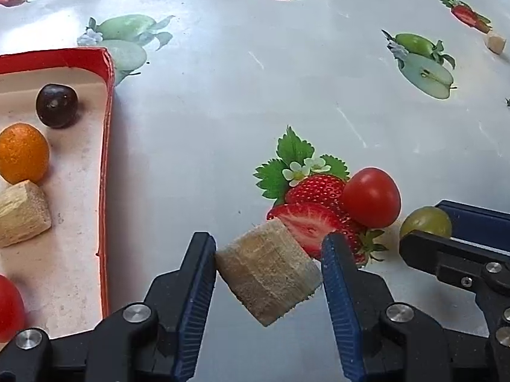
**For a loop over y counting down from height-1 in top-left-origin pixel coordinates, which is reached first, the red tomato seen at [371, 196] or the pale chunk seen at [263, 267]?**
The pale chunk.

**Would sliding the pale chunk seen at [263, 267] rightward in the image start closing the horizontal gap to the red tomato seen at [371, 196]?**
Yes.

**If I put my fingers on the left side of the pale chunk seen at [263, 267], from the camera's view, are they between the pale chunk seen at [263, 267] and the red tomato seen at [371, 196]?**
No.

